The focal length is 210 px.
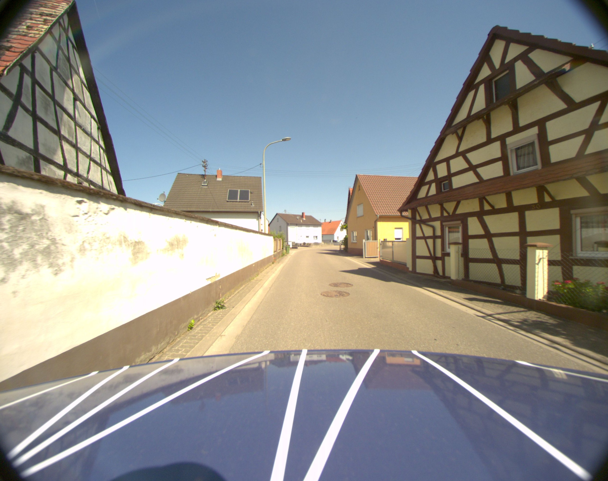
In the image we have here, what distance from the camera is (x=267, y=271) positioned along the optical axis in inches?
448

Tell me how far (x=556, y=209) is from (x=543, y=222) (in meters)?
0.36

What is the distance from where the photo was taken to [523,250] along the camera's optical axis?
577 centimetres

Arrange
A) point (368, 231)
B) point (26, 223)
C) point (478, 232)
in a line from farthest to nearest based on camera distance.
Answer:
1. point (368, 231)
2. point (478, 232)
3. point (26, 223)

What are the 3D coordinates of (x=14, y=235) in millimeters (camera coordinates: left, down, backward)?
(1930, -50, -1416)

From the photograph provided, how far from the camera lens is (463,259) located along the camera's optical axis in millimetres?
7293

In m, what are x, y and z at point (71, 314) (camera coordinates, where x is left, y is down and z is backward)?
(1.92, 0.58, -1.75)

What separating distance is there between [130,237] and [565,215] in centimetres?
849

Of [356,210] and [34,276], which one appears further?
[356,210]

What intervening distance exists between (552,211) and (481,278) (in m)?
2.47

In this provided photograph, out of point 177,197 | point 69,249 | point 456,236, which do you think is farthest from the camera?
point 177,197

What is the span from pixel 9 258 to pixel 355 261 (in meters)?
17.3

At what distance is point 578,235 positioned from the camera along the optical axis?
484 centimetres

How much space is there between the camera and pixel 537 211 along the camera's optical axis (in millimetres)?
5459

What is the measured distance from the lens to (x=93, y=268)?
77.1 inches

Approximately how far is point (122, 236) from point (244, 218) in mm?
20071

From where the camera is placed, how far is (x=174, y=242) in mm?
3225

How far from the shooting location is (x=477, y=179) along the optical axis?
672 centimetres

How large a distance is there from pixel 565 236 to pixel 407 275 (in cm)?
539

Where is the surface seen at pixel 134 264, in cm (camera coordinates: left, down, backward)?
(194, 25, -244)

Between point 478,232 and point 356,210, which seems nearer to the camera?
point 478,232

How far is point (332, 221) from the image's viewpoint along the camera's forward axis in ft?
257

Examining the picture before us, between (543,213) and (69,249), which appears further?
(543,213)
